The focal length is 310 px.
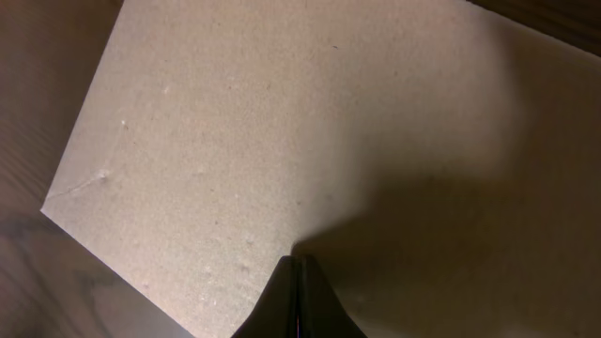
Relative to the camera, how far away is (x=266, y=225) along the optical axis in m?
0.092

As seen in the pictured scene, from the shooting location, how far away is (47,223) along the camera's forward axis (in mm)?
256

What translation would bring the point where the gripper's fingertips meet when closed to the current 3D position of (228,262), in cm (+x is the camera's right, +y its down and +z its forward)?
(-2.2, -0.5, 0.1)

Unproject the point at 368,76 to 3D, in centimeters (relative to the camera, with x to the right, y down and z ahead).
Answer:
(2.0, -2.5, 8.5)

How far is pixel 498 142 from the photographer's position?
0.078 m

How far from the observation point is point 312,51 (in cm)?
8.8

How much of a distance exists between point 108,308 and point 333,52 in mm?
271

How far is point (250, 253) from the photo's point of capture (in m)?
0.094

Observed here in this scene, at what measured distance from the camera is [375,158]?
8.5 cm

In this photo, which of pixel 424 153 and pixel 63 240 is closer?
pixel 424 153

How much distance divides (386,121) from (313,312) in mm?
52

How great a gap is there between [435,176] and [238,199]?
0.057 meters

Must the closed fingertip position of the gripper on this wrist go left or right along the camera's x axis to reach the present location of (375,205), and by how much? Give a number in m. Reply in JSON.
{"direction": "right", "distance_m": 0.022}

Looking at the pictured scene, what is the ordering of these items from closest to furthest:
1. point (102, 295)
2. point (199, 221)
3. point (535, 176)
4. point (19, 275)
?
point (535, 176)
point (199, 221)
point (102, 295)
point (19, 275)

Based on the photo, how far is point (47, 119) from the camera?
252 millimetres

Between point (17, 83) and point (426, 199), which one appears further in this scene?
point (17, 83)

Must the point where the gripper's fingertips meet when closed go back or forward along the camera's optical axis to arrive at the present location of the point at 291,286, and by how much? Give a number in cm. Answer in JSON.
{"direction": "back", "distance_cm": 2.2}

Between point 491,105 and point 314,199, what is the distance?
5.3 cm

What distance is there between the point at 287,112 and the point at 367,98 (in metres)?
0.023

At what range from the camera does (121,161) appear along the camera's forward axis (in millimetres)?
107

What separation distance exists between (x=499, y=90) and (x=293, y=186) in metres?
0.060

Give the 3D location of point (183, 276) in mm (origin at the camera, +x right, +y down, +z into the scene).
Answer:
(-38, 36, 100)

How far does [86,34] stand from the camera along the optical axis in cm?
23.8

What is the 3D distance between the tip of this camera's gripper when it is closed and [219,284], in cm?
2.5

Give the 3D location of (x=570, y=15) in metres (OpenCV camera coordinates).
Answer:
(0.143, -0.080, 0.158)

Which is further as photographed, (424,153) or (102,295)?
(102,295)

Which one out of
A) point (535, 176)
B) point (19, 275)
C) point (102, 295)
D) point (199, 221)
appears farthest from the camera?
point (19, 275)
